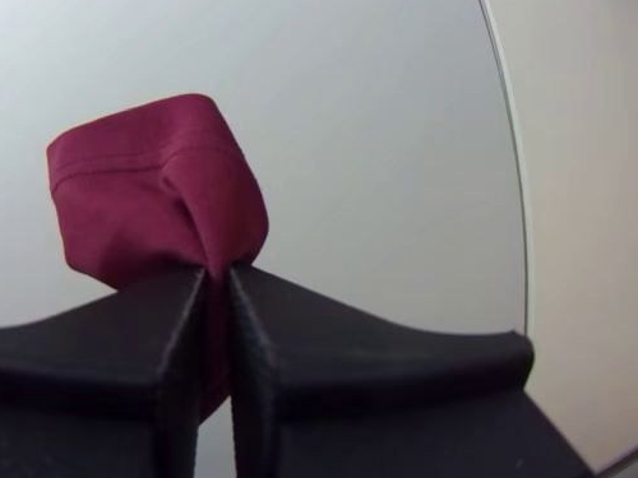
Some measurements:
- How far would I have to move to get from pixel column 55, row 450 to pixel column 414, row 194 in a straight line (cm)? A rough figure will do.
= 66
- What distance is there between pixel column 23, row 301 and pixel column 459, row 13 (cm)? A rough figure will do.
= 85
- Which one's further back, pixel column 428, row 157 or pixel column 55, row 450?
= pixel column 428, row 157
